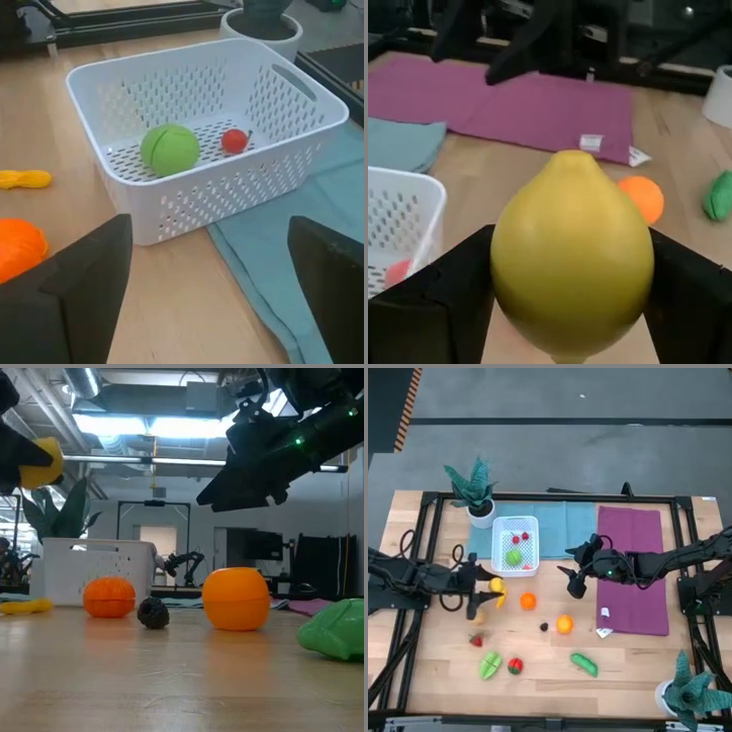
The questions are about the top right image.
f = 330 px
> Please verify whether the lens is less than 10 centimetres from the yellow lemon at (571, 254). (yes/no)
Yes
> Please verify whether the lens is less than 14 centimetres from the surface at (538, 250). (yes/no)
Yes
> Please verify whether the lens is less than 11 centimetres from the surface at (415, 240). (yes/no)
No
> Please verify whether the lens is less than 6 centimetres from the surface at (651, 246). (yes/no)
No
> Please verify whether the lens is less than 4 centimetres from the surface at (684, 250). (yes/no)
No
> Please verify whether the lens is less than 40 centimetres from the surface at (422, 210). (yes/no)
Yes
